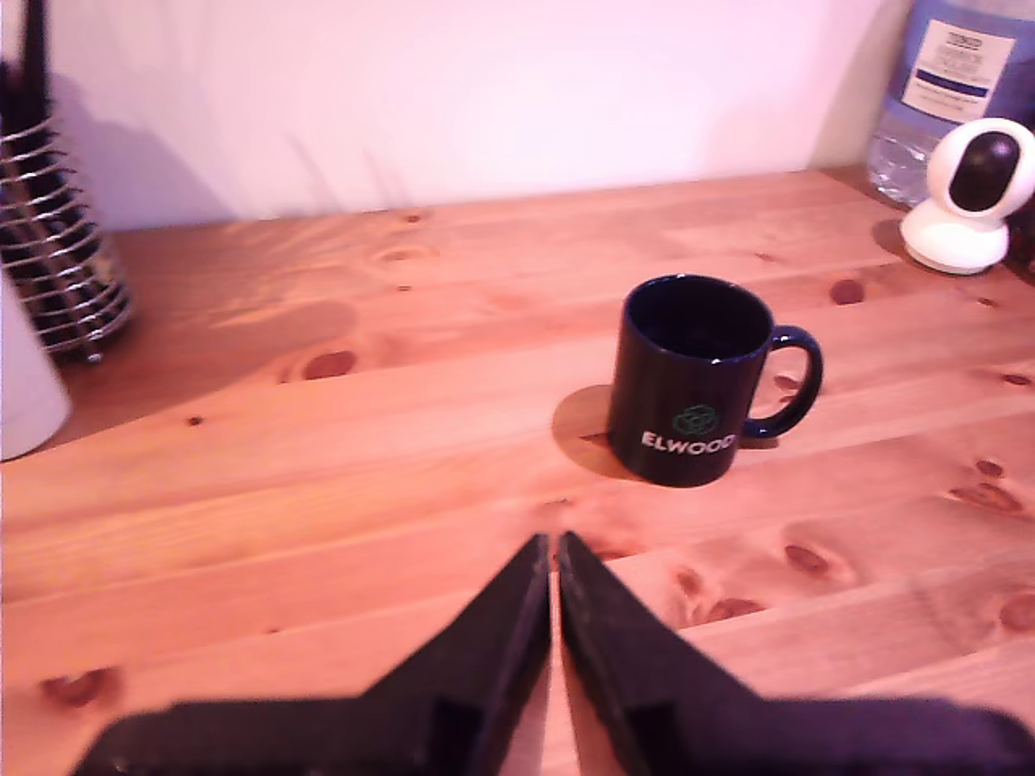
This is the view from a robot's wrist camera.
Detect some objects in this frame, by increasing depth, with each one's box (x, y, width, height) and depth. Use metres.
1. dark blue mug: [606, 275, 217, 212]; 0.448 m
2. metal wire basket: [0, 116, 133, 246]; 0.454 m
3. white security camera: [901, 118, 134, 157]; 0.566 m
4. clear plastic water bottle: [867, 0, 168, 207]; 0.610 m

